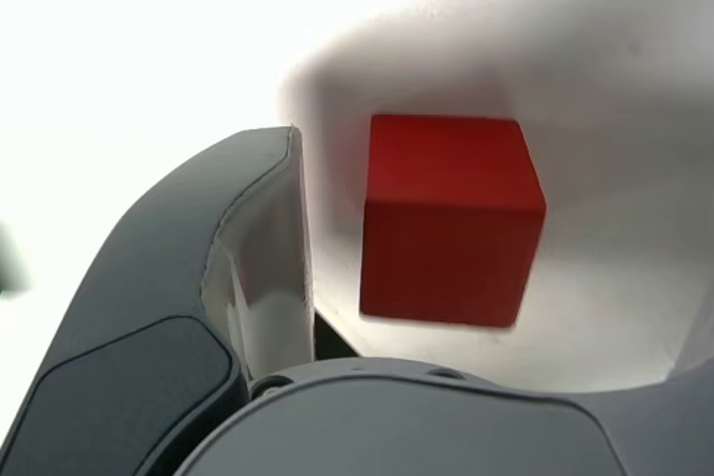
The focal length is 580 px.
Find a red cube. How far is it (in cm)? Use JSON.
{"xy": [456, 206], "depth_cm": 12.5}
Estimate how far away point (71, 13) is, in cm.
15.7
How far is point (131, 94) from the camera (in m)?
0.17
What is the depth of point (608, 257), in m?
0.18
